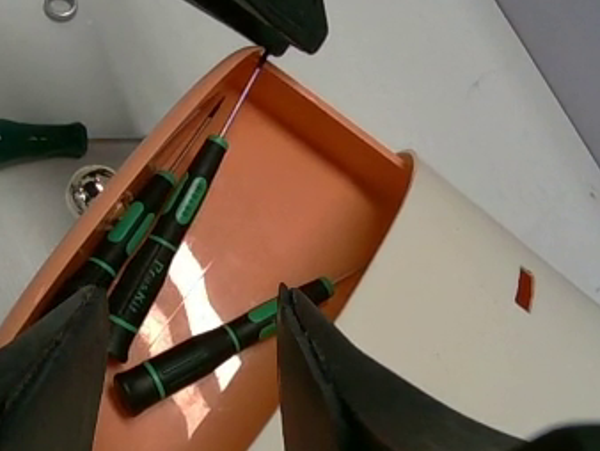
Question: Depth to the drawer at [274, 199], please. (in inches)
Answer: 12.0

